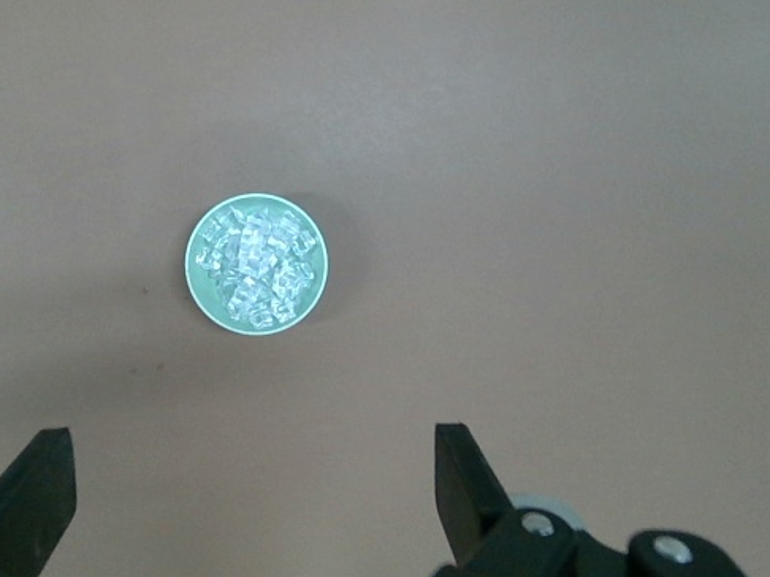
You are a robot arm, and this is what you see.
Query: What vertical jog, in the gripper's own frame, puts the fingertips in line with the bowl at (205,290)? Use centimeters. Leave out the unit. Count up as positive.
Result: -6.5
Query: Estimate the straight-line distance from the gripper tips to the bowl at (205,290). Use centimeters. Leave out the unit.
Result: 43.6
